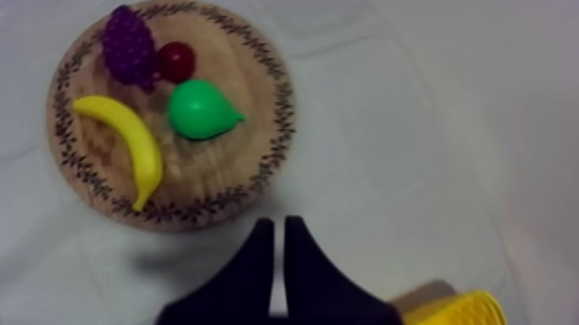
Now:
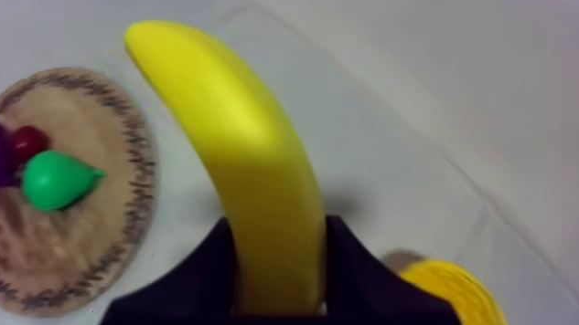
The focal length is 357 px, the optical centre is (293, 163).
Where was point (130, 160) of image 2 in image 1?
[274, 120]
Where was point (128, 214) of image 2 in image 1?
[261, 166]
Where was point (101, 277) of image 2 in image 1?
[216, 212]
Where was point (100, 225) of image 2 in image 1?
[227, 163]
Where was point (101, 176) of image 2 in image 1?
[242, 120]
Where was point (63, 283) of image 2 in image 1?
[170, 202]
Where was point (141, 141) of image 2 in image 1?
[288, 108]
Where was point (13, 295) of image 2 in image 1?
[104, 192]
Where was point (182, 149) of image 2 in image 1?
[318, 128]
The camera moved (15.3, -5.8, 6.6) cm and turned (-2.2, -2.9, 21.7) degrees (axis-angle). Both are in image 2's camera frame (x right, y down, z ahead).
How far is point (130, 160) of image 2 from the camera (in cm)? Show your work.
Match in image 1: (274, 120)
Lens distortion: too large to triangulate
Estimated depth ≈ 35.6 cm
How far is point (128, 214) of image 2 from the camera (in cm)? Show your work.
Match in image 1: (261, 166)
Lens distortion: too large to triangulate
Estimated depth ≈ 34.0 cm
